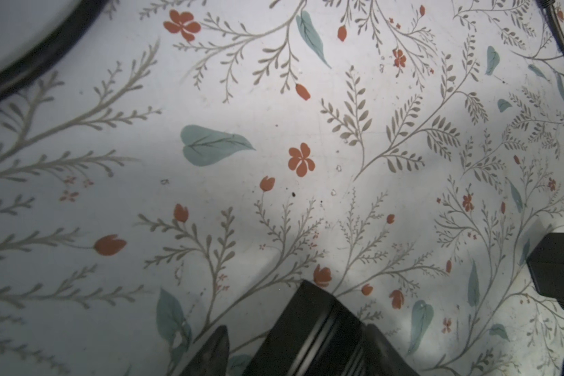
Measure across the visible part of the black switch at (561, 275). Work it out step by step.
Actual size: about 5.5 cm
Edge pixels: (561, 300), (562, 233)
Size in the image = sqrt((562 - 561)^2 + (300 - 233)^2) = 67 px
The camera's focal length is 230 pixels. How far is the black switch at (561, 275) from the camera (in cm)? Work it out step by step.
Distance from the camera = focal length * actual size / size in the image = 230 * 5.5 / 67 = 18.9 cm
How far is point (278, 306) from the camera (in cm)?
11.6
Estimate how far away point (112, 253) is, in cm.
9.2
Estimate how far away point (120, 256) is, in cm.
9.3
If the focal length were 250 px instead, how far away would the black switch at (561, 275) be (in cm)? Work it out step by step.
Distance from the camera = focal length * actual size / size in the image = 250 * 5.5 / 67 = 20.5 cm
